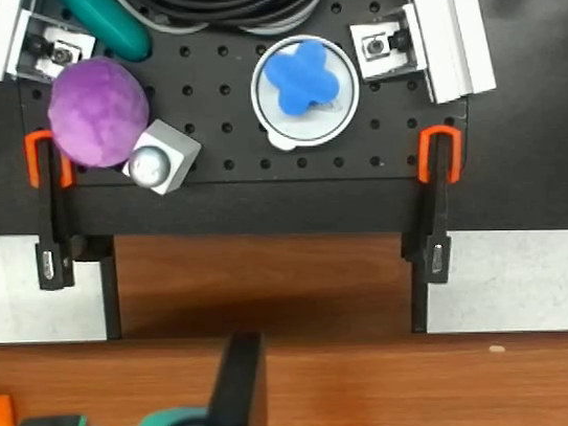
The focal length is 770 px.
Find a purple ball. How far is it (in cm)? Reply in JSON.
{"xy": [99, 102], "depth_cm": 46.8}
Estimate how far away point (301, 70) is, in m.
0.49
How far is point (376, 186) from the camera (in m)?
0.54
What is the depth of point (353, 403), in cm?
54.2
